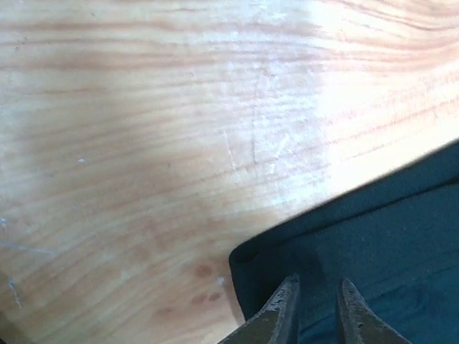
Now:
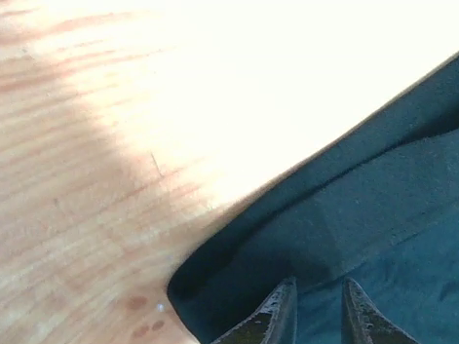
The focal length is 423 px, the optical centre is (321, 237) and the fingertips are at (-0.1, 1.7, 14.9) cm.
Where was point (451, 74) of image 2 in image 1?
out of view
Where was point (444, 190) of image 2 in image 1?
out of view
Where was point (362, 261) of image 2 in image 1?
[400, 284]
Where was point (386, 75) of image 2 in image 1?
[449, 120]
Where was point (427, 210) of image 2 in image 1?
out of view
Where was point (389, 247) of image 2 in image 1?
[424, 275]
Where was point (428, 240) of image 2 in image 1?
out of view
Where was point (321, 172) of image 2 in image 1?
[380, 195]
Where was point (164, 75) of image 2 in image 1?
[279, 80]
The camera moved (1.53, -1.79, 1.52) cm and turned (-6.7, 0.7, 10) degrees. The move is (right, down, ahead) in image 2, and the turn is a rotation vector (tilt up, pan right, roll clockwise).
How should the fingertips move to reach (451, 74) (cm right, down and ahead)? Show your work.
In image 1: out of view, so can't triangulate
Depth by eye ≈ 14.8 cm
Right of the camera = (x - centre x) × depth / focal length = (451 - 321) × 14.8 / 423 = 4.5 cm
Down from the camera = (y - centre y) × depth / focal length = (74 - 237) × 14.8 / 423 = -5.7 cm
Offset = (right, down, depth) - fingertips = (4.5, -5.7, 14.8) - (-0.1, 1.7, 14.9) = (4.6, -7.4, -0.1) cm
Between the fingers? no
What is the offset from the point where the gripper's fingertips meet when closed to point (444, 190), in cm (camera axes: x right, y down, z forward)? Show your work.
In image 1: out of view, so can't triangulate
Depth by eye ≈ 16.0 cm
Right of the camera = (x - centre x) × depth / focal length = (444 - 321) × 16.0 / 423 = 4.7 cm
Down from the camera = (y - centre y) × depth / focal length = (190 - 237) × 16.0 / 423 = -1.8 cm
Offset = (right, down, depth) - fingertips = (4.7, -1.8, 16.0) - (-0.1, 1.7, 14.9) = (4.8, -3.5, 1.1) cm
Between the fingers? no
